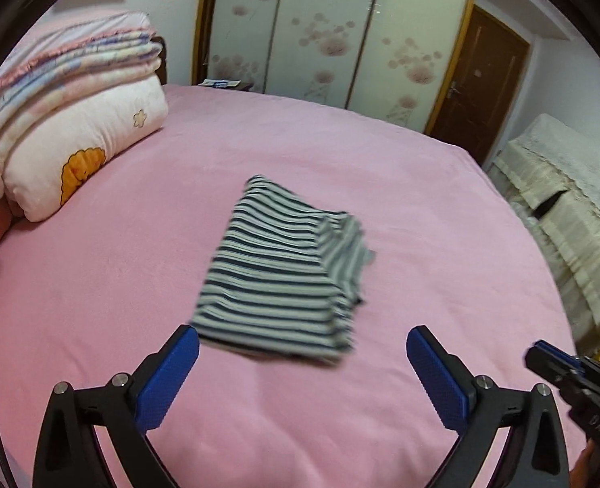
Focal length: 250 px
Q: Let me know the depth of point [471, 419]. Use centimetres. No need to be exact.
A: Approximately 4 centimetres.
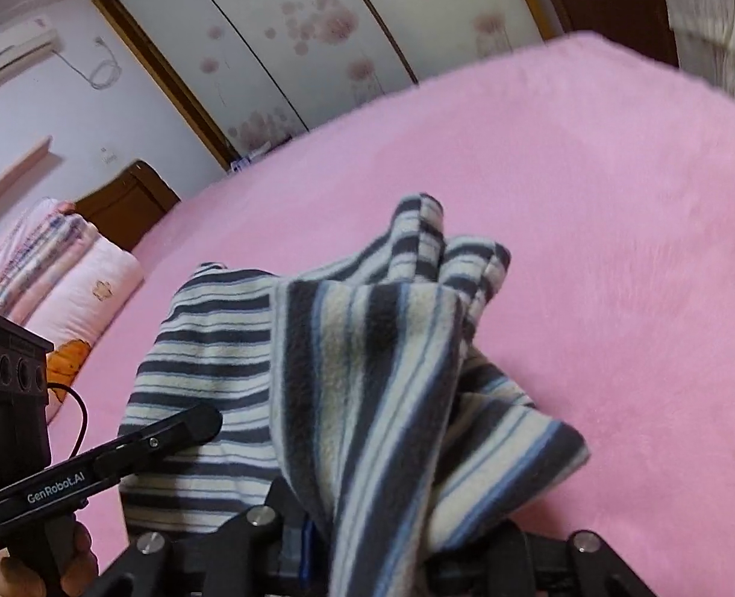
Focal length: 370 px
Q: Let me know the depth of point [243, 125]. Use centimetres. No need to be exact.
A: Approximately 210 centimetres.
